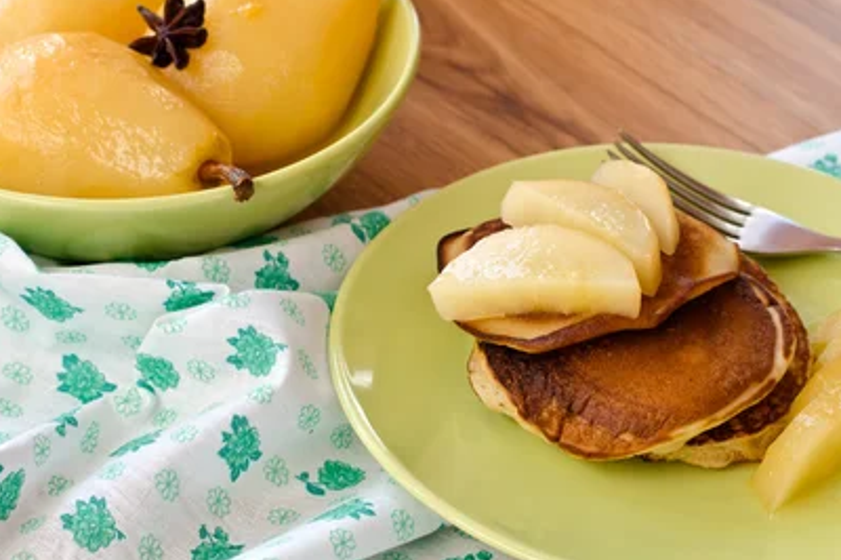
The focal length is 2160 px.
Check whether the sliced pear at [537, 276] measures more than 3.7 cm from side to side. No.
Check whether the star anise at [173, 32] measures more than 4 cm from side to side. No.
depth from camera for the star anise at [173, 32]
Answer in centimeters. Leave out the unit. 68.9
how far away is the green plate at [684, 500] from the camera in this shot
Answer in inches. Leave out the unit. 24.6
